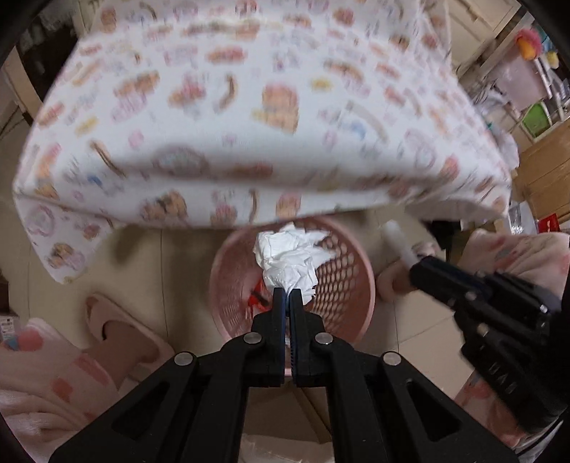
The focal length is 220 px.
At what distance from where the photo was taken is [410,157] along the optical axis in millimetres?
133

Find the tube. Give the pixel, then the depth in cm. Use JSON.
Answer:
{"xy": [396, 238], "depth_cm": 14.8}

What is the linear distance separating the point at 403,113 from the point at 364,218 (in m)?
0.48

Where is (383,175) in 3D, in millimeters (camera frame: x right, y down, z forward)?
(71, -41, 144)

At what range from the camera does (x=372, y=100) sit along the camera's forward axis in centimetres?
14.1

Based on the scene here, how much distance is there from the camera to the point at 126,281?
42.7 centimetres

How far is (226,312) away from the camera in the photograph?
305mm

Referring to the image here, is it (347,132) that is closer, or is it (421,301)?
(347,132)

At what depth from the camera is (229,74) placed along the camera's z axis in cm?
12.1

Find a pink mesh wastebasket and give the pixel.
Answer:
(343, 282)

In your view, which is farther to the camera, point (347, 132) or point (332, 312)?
point (332, 312)

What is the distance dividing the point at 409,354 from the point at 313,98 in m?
0.69

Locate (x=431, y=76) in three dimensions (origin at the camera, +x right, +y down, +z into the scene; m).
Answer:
(0.218, -0.234, 0.214)

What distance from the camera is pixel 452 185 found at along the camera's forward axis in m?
0.17

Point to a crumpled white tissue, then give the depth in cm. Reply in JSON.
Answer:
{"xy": [289, 255], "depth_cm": 13.8}

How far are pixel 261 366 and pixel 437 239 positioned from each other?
808mm

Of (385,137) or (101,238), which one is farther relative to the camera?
(101,238)

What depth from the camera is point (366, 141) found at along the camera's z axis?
12.3cm

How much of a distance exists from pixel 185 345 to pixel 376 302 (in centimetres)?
49.0

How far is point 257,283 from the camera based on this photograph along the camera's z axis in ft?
1.60
